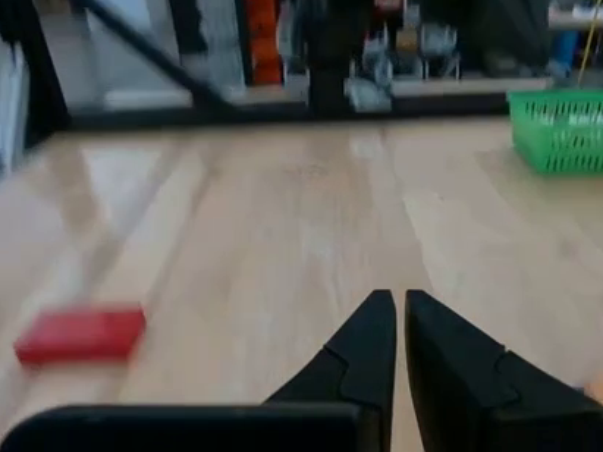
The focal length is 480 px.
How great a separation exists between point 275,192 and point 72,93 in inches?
14.73

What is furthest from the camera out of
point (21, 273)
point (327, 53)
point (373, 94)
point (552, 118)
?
point (373, 94)

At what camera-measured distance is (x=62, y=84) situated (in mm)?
646

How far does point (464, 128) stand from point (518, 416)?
59.1cm

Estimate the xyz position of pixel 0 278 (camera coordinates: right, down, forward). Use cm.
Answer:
(-22.2, 3.9, 37.9)

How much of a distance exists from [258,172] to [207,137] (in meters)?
0.145

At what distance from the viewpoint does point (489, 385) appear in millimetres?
61

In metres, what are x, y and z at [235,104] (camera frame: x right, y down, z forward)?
(-0.084, -0.159, 0.639)

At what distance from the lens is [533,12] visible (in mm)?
240

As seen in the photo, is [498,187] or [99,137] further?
[99,137]

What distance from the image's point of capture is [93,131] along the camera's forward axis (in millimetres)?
662

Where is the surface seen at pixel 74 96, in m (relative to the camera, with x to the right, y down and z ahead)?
(-0.303, -0.175, 0.676)

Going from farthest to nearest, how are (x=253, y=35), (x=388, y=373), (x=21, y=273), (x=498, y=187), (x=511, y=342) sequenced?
1. (x=253, y=35)
2. (x=498, y=187)
3. (x=21, y=273)
4. (x=511, y=342)
5. (x=388, y=373)

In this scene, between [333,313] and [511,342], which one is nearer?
[511,342]

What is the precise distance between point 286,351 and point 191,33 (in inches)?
107.64

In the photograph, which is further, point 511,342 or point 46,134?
point 46,134

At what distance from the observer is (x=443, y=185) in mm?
459

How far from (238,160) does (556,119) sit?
1.215ft

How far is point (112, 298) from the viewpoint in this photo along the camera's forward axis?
345mm

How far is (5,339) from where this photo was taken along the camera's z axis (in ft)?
1.039

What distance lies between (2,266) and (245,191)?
206 mm

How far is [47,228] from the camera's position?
17.44 inches

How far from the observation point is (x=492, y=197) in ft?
1.411
